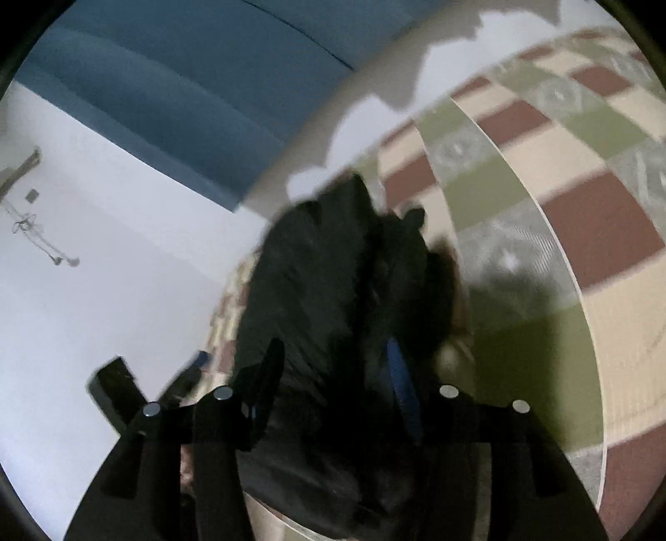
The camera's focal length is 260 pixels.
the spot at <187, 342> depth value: 103 centimeters
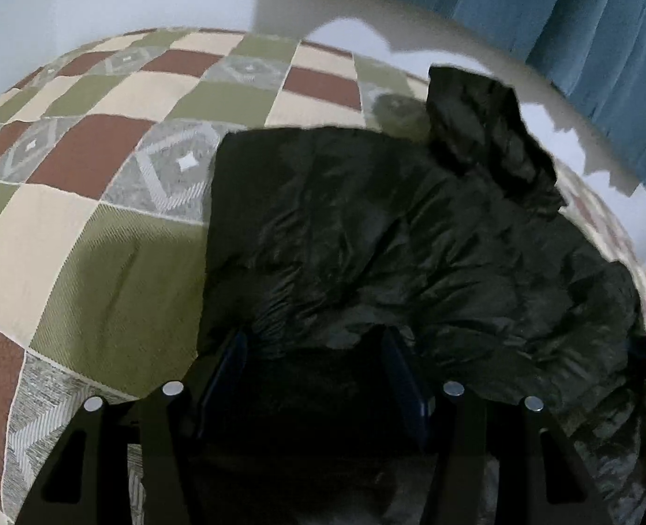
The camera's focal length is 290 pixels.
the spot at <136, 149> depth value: 18 centimeters
